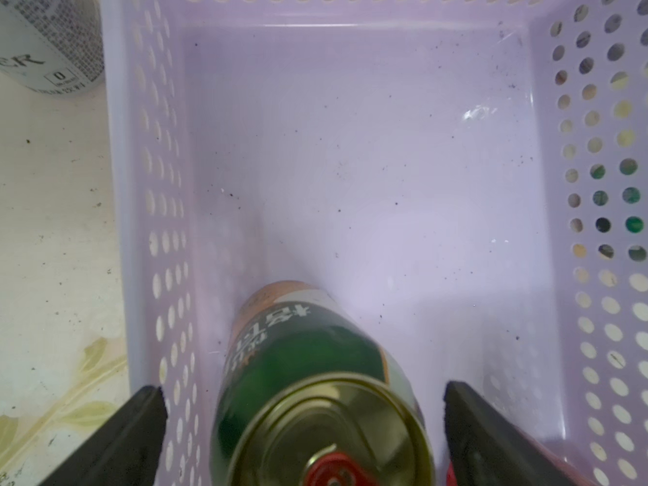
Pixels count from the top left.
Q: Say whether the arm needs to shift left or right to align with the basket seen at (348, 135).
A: Right.
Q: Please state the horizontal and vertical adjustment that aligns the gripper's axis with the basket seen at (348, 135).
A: Right by 0.028 meters, then up by 0.038 meters.
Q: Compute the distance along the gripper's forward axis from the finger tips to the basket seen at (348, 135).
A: 0.143 meters.
